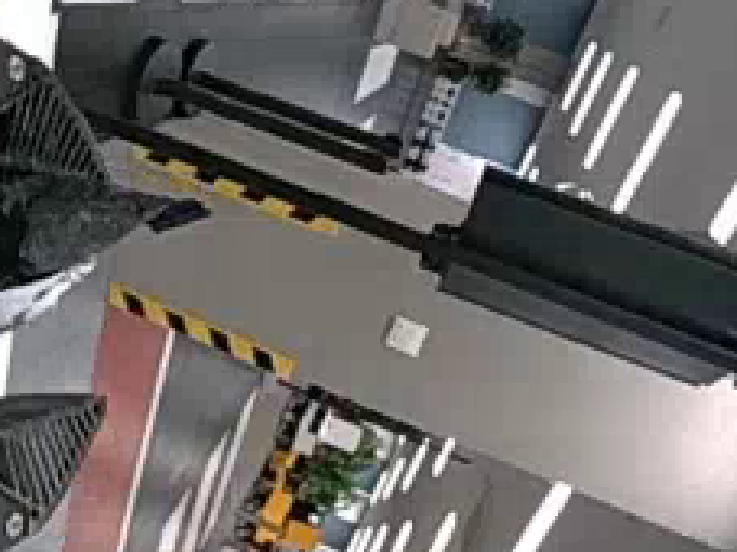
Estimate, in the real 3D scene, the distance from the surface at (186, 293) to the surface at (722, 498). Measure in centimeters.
205.4 centimeters
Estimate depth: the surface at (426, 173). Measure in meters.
12.505 meters
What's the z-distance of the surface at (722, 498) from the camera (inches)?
98.2 inches
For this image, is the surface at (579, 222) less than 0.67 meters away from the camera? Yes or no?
No
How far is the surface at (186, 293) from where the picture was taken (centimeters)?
260.0 centimeters
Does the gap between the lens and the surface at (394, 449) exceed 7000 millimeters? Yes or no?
Yes
